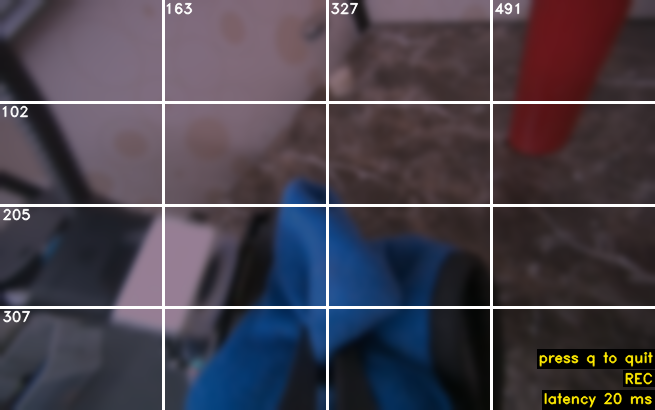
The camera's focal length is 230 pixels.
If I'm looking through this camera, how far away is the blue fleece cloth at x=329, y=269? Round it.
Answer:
Along the camera's viewing axis, the blue fleece cloth at x=329, y=269 is 3 inches out.
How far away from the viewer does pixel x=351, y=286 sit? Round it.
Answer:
Seen from the camera, pixel x=351, y=286 lies at a depth of 3 inches.
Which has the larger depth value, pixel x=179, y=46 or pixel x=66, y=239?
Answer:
For pixel x=179, y=46 versus pixel x=66, y=239, the deeper object is pixel x=179, y=46.
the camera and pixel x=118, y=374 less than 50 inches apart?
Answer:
Yes.
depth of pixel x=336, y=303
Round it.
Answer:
Relative to the camera, pixel x=336, y=303 sits at a depth of 3 inches.
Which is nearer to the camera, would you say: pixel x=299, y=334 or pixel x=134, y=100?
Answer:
Between pixel x=299, y=334 and pixel x=134, y=100, the one that comes first in depth is pixel x=299, y=334.
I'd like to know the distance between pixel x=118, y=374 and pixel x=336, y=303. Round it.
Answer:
Pixel x=118, y=374 and pixel x=336, y=303 sit about 28 inches from each other.
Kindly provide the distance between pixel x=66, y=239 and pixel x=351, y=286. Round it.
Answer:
The segment joining pixel x=66, y=239 and pixel x=351, y=286 has a length of 3 inches.
